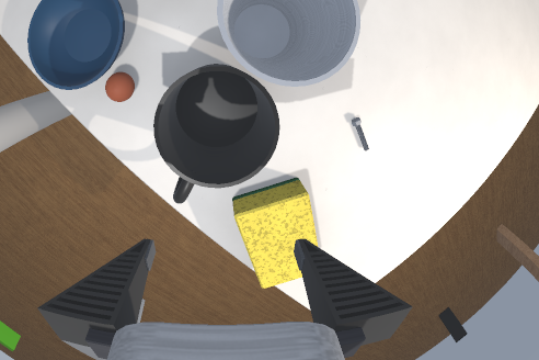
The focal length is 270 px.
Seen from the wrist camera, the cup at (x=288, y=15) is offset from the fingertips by 5.6 cm to the right.
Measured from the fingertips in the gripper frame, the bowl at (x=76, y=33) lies 14.1 cm to the left, 12.2 cm up and 13.8 cm forward.
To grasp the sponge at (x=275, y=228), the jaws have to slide right.
